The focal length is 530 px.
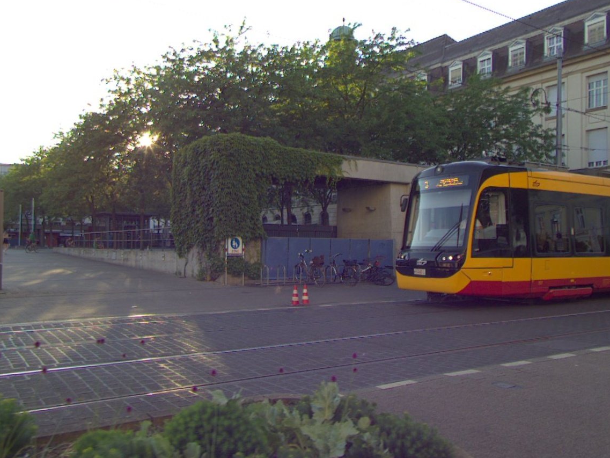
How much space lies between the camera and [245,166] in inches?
724

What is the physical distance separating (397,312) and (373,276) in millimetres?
8819

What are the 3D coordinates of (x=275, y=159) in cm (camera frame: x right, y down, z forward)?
(-111, -244, 1919)

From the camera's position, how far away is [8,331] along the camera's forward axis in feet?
26.2

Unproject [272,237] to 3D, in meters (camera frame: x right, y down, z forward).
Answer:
(-1.23, 0.29, 19.35)

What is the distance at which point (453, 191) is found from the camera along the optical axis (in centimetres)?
1363

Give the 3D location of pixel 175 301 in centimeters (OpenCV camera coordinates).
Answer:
(-325, 175, 1297)

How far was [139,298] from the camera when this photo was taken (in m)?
13.3

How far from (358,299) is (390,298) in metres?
1.05

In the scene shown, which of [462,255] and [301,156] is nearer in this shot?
[462,255]

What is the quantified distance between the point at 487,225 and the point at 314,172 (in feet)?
32.8

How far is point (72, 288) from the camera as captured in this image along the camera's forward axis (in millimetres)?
14739

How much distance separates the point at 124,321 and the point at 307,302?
4.82m

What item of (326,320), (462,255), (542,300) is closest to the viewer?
(326,320)

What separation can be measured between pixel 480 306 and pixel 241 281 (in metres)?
8.18

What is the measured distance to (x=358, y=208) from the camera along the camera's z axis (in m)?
24.6

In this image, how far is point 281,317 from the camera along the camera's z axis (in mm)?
10242

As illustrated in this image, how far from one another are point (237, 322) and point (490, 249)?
6546 millimetres

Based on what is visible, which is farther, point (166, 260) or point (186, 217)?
point (166, 260)

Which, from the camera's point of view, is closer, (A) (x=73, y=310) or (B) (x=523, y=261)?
(A) (x=73, y=310)

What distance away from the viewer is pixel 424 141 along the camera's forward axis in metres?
29.6

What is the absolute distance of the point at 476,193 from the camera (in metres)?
12.8

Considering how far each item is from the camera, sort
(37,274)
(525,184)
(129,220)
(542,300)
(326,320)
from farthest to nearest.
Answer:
(129,220) → (37,274) → (542,300) → (525,184) → (326,320)
